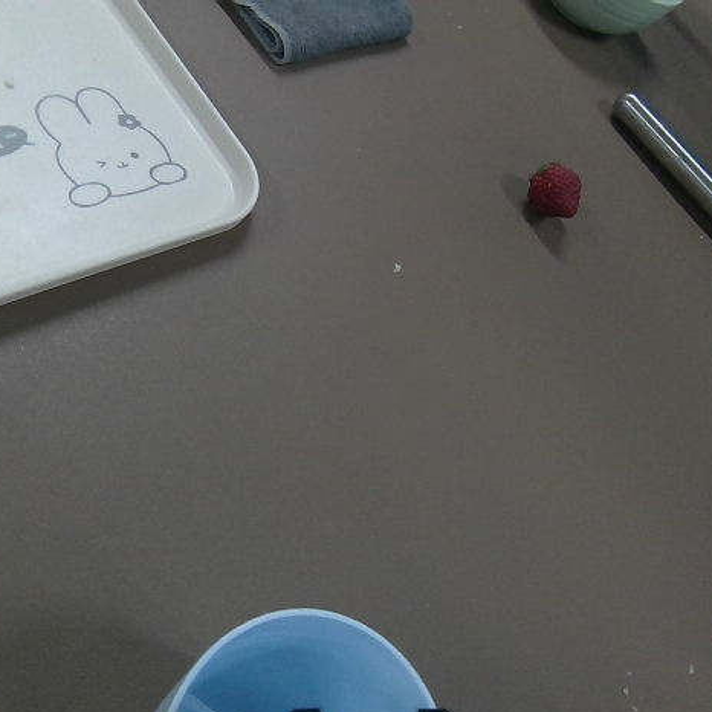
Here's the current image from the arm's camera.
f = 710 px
> The strawberry: how wide? Give it in centimeters.
3.0cm
> Need depth of the strawberry from the camera. Give it in centimeters.
42.5cm
